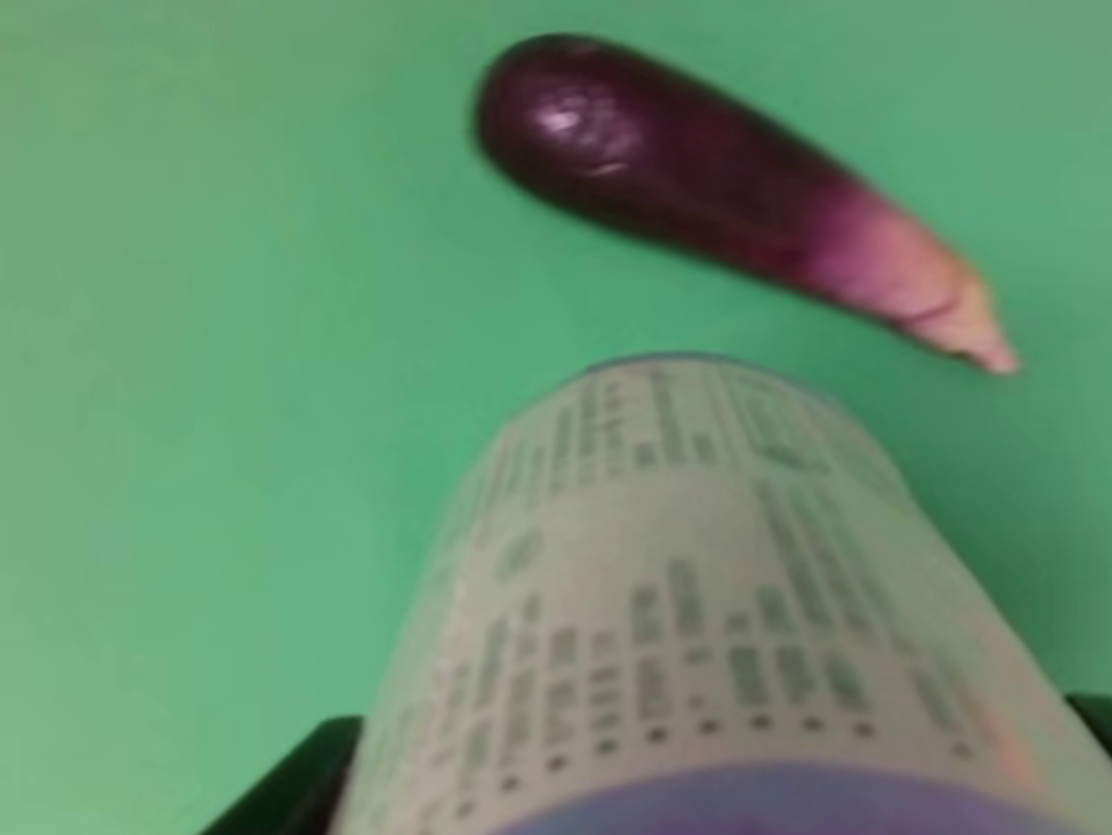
How wide does the eggplant measure?
a: 6.3 cm b: 3.9 cm c: 16.6 cm d: 10.2 cm
Answer:
b
What's the depth to the eggplant?
a: 22.4 cm b: 31.9 cm
Answer:
b
